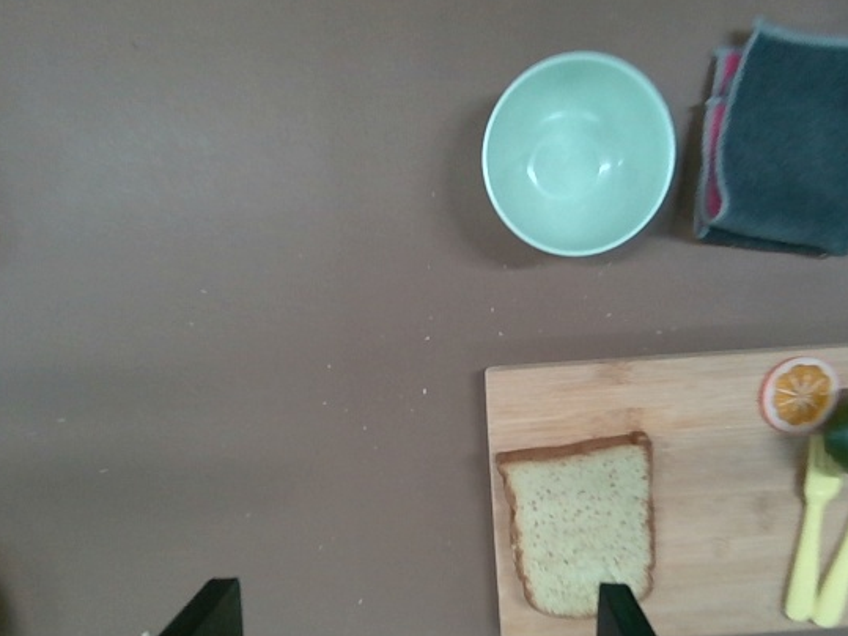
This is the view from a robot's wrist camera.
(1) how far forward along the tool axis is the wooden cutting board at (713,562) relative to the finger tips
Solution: 12 in
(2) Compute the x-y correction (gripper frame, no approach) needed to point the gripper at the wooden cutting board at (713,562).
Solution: right 8 in, down 5 in
